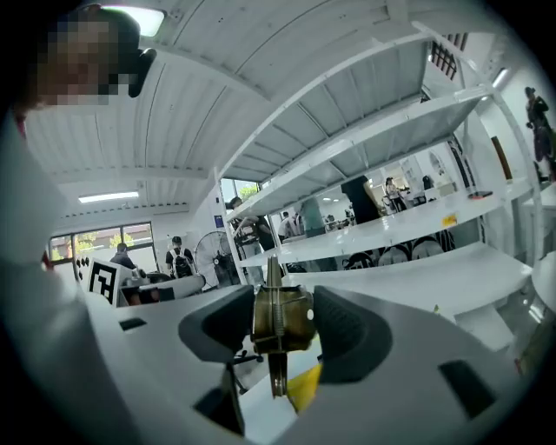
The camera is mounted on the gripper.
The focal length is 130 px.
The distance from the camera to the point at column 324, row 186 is 108.6 centimetres.
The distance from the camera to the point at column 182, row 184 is 266.6 centimetres.
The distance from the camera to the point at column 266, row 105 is 133.1 centimetres.
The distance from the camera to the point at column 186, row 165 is 209.8 centimetres.
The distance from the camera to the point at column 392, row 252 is 99.7 centimetres.
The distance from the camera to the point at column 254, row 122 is 152.3 centimetres.
